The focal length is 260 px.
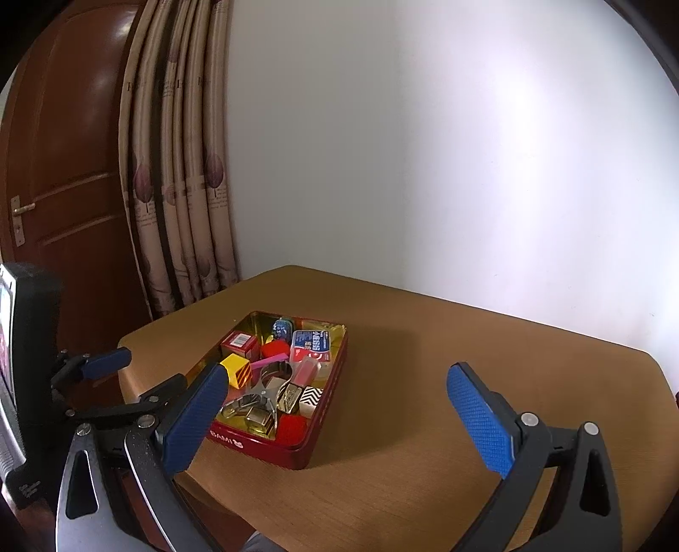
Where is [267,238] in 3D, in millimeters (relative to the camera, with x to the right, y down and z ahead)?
(-246, -163, 893)

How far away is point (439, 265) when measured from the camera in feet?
1.923

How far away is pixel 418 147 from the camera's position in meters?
0.519

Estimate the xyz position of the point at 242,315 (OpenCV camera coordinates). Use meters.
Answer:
(-0.205, 0.067, 0.536)

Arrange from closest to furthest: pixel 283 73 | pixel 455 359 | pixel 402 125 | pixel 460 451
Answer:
pixel 460 451 → pixel 455 359 → pixel 402 125 → pixel 283 73

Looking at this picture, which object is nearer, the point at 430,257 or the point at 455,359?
the point at 455,359

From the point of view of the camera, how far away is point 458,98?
421 mm

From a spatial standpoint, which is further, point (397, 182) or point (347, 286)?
point (347, 286)

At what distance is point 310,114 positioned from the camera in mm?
636

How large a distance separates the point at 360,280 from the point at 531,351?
0.473 metres

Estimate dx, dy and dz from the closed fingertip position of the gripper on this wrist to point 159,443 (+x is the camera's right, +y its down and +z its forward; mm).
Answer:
(-56, 13, -74)

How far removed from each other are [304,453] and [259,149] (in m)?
0.877

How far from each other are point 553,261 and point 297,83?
842 millimetres

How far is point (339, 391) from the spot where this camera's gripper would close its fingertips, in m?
0.242

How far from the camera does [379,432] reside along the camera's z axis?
0.276 metres

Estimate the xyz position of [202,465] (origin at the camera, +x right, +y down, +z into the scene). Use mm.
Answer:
(-154, 206, 214)

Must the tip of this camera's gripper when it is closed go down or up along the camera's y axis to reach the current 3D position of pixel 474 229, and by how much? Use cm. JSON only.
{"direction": "up", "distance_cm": 15.8}

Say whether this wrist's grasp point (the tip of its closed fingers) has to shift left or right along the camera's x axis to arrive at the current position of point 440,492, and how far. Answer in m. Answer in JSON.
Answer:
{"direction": "right", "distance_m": 0.106}

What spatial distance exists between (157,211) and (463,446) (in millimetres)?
1036

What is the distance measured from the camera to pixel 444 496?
18.5cm

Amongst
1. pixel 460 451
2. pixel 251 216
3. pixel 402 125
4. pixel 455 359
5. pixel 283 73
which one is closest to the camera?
pixel 460 451

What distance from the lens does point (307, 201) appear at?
29.32 inches

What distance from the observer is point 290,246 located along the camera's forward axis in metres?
0.839

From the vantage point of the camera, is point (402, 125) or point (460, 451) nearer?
point (460, 451)

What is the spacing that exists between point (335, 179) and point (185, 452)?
27.38 inches

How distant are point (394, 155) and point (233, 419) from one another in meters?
0.614

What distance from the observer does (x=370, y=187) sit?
0.621 metres
